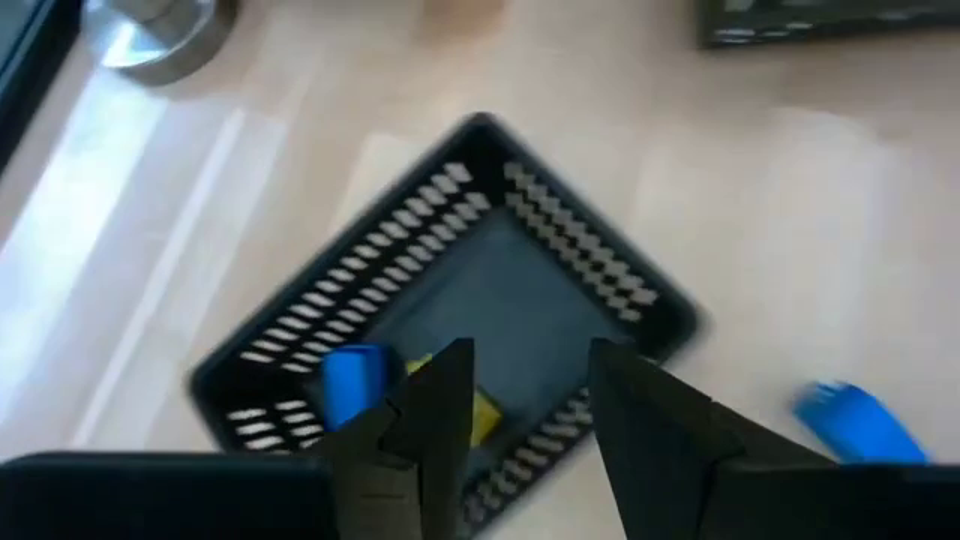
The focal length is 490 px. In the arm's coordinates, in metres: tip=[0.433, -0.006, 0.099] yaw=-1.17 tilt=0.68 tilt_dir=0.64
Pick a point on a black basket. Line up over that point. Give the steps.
Black basket: pixel (477, 257)
Where the gripper would land: (555, 392)
Error right in the picture ≈ -0.033 m
Error up in the picture ≈ 0.062 m
Picture right, in the arm's axes = (cos(yaw), sin(yaw)) = (cos(-1.17), sin(-1.17)) = (0.390, -0.921)
Picture up, in the arm's axes = (-sin(yaw), cos(yaw)) = (0.921, 0.390)
Move = error right * picture right + error up * picture up = -0.033 * (0.390, -0.921) + 0.062 * (0.921, 0.390) = (0.044, 0.055) m
New position = tip + move = (0.433, -0.006) + (0.044, 0.055) = (0.477, 0.049) m
Distance to move = sqrt(0.044^2 + 0.055^2) = 0.070 m
Lined up before moving (within 0.02 m)? 0.070 >= 0.02, so no
